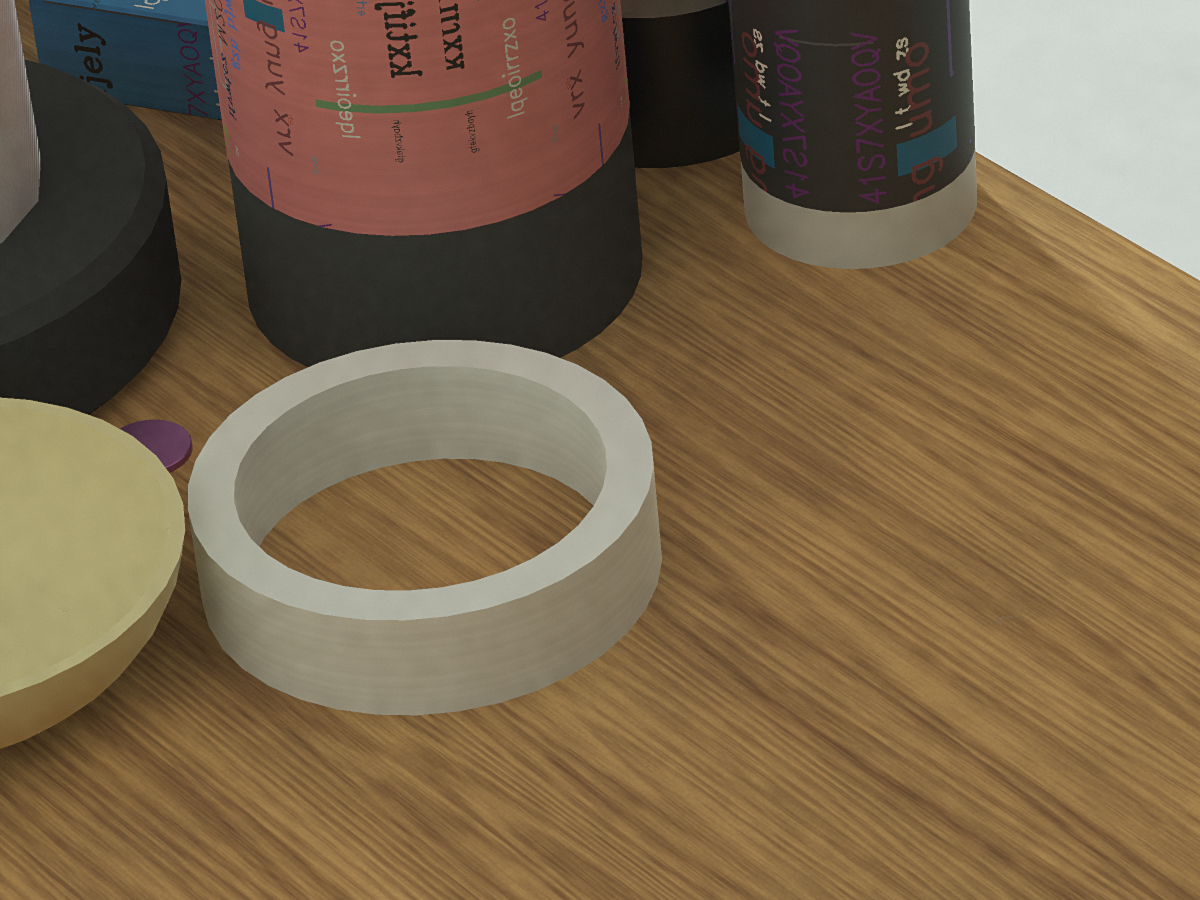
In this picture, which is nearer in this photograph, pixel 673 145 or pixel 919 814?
pixel 919 814

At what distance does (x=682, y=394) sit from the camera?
3.736ft

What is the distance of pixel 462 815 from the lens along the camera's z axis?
1032 mm

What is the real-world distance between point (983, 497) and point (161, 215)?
0.631 ft

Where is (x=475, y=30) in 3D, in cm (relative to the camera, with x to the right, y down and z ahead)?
(-2.6, -8.6, 109.7)

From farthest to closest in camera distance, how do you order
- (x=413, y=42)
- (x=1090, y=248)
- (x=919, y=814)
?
(x=1090, y=248)
(x=413, y=42)
(x=919, y=814)

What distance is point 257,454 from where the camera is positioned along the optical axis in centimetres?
109.9

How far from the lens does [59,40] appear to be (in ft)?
4.084

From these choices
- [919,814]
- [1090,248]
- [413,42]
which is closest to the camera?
[919,814]

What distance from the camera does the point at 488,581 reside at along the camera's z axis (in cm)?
105.2

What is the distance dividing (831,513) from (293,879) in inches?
5.90

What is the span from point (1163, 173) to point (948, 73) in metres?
1.366

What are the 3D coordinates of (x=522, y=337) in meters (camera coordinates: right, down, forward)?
(-0.017, -0.024, 1.145)

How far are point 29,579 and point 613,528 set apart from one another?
125 mm

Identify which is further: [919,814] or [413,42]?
[413,42]

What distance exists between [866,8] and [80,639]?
21.5cm

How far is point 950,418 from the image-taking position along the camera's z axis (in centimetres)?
112.4

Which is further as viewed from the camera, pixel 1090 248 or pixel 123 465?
pixel 1090 248

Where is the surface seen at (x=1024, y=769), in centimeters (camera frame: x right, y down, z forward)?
(8.2, 6.2, 103.0)

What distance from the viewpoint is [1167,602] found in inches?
42.06

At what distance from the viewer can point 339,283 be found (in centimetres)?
113.7

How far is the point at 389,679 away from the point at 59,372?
124 millimetres

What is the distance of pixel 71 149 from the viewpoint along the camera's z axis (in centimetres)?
117.1
